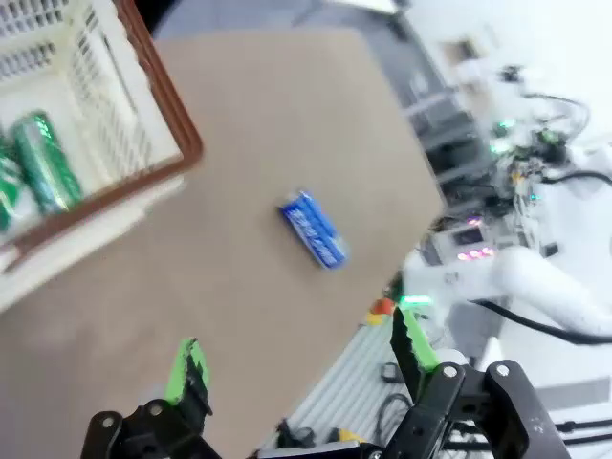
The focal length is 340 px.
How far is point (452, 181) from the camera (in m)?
2.487
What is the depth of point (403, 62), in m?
3.251
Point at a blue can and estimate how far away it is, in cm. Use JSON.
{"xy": [314, 229], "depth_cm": 54.7}
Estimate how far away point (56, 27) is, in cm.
23.6
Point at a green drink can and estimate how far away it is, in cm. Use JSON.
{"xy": [44, 158], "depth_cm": 27.6}
